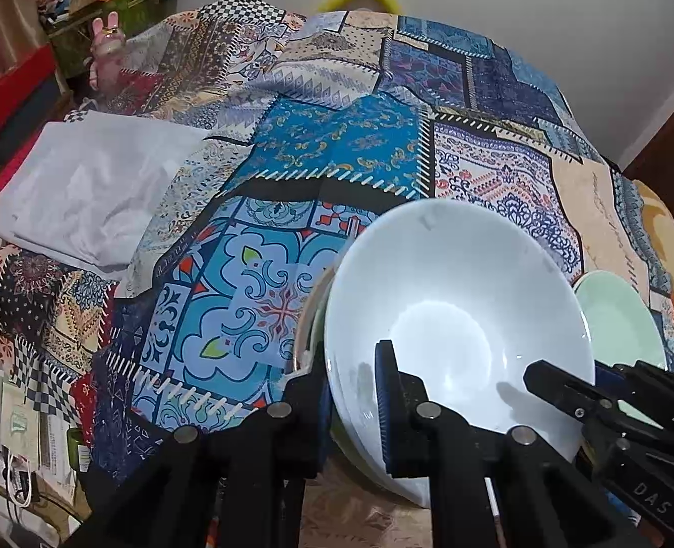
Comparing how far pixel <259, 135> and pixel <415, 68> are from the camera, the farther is pixel <415, 68>.
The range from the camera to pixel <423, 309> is six inches.
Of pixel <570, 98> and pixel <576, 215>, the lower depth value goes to pixel <576, 215>.
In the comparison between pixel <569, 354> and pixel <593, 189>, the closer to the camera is pixel <569, 354>.
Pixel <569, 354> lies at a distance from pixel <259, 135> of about seventeen inches.
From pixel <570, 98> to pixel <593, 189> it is sixty-six inches.
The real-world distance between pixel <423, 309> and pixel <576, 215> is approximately eleven inches.
